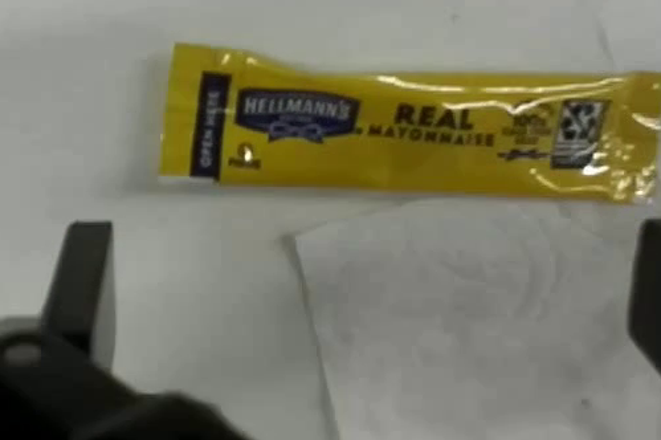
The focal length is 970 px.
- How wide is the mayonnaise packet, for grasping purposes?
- 26 millimeters
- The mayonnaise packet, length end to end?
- 109 millimeters
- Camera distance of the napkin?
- 234 millimeters
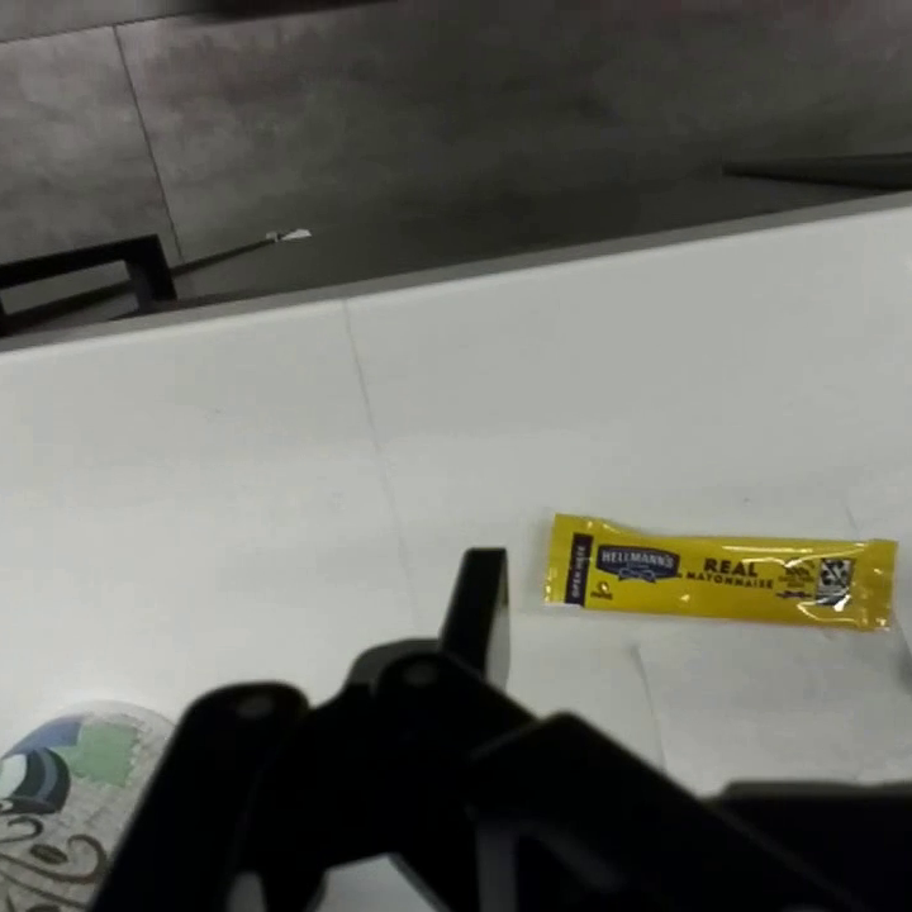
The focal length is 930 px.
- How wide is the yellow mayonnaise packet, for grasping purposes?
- 26 millimeters
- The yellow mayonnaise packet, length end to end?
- 111 millimeters
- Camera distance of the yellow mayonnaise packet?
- 288 millimeters
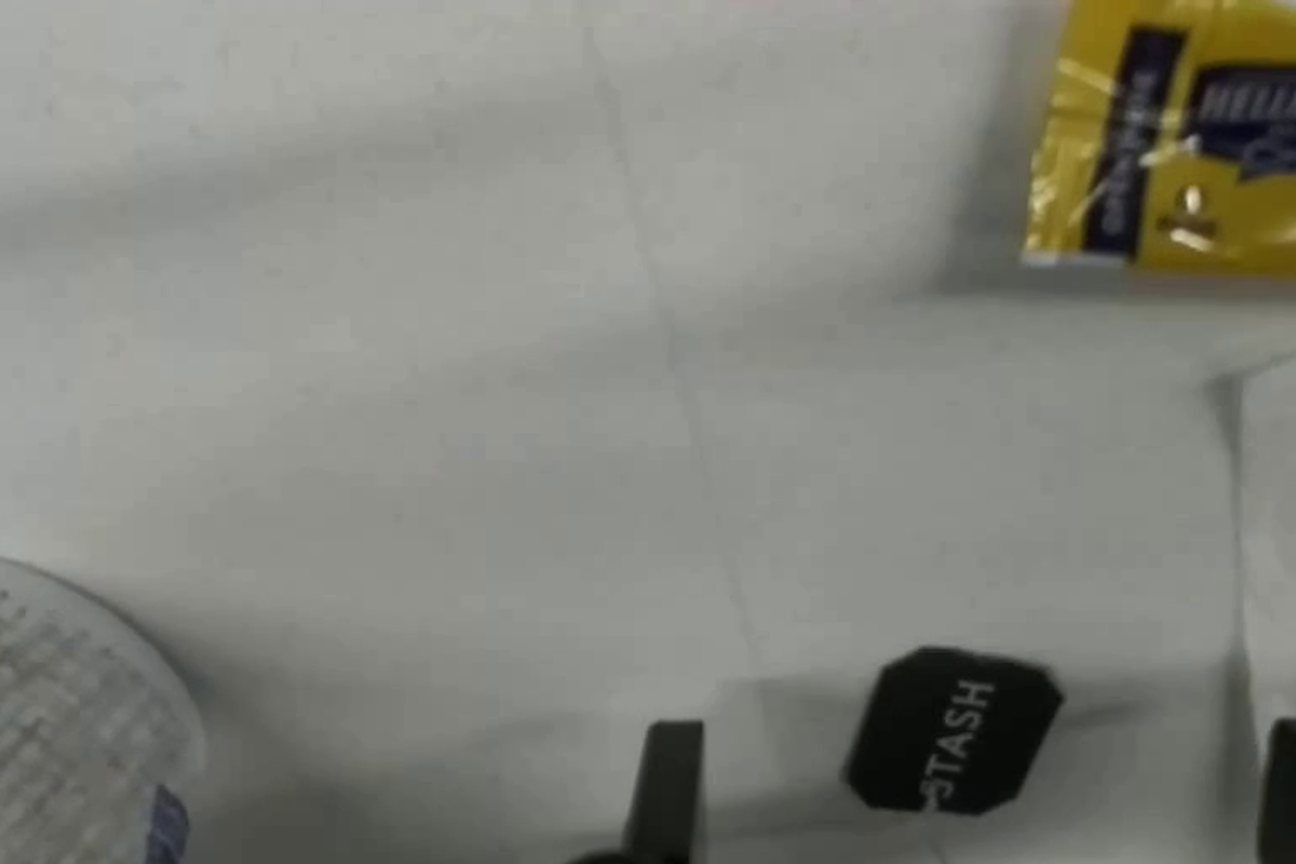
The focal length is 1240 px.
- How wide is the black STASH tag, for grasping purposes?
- 29 millimeters
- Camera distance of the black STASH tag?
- 192 millimeters
